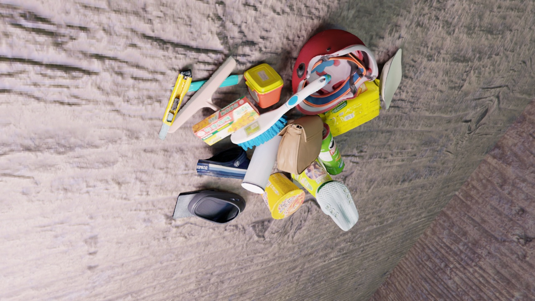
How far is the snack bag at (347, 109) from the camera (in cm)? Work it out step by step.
Edges: (321, 118), (379, 80)
Real span parallel to the image plane ≈ 22.4 cm
Span in pixels = √((379 - 321)² + (118 - 80)²) = 69 px
Focal length ≈ 380 px
Distance from the camera = focal length · real span / span in pixels = 380 · 22.4 / 69 = 123.4 cm
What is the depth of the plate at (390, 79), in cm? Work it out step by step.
Edges: (400, 48), (381, 105)
Real span parallel to the image plane ≈ 20.0 cm
Span in pixels = √((400 - 381)² + (105 - 48)²) = 60 px
Distance from the camera = focal length · real span / span in pixels = 380 · 20.0 / 60 = 126.7 cm
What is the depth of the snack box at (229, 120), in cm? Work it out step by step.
Edges: (199, 137), (254, 105)
Real span parallel to the image plane ≈ 16.0 cm
Span in pixels = √((254 - 199)² + (137 - 105)²) = 64 px
Distance from the camera = focal length · real span / span in pixels = 380 · 16.0 / 64 = 95.0 cm
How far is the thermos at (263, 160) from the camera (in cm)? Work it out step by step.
Edges: (276, 133), (254, 193)
Real span parallel to the image plane ≈ 18.0 cm
Span in pixels = √((276 - 254)² + (193 - 133)²) = 64 px
Distance from the camera = focal length · real span / span in pixels = 380 · 18.0 / 64 = 106.9 cm
